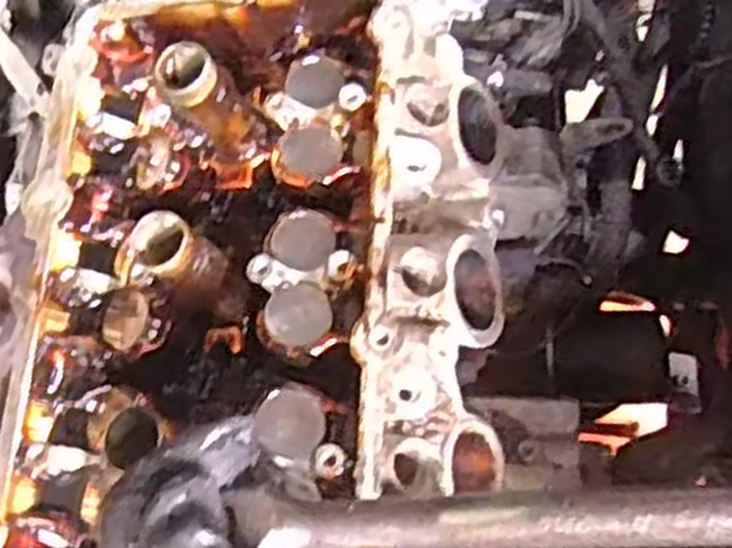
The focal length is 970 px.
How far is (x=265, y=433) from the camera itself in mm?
414

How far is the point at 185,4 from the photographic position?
49.1cm

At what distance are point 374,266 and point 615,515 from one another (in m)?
0.171

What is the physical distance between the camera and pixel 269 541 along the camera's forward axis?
309mm

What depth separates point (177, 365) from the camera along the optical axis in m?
0.488

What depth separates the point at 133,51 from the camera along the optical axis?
51.8 cm

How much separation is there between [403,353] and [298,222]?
0.277 ft

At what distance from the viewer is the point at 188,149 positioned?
1.604ft

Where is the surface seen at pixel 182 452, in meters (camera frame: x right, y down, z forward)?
(-0.061, 0.059, 0.321)

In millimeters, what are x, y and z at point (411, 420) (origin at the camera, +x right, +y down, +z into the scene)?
(18, 60, 405)

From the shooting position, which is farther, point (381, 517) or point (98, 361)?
point (98, 361)

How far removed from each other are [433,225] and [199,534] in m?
0.215

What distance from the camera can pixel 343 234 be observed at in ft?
1.464

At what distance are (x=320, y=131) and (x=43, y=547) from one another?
0.752 ft

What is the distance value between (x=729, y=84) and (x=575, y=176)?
0.121 metres

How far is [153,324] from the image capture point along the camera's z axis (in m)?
0.458

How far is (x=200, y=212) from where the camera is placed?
517 millimetres

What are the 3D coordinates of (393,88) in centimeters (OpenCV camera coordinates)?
(1.2, -8.6, 44.4)

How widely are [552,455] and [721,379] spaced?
131mm

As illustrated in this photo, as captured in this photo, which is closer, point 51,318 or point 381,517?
point 381,517
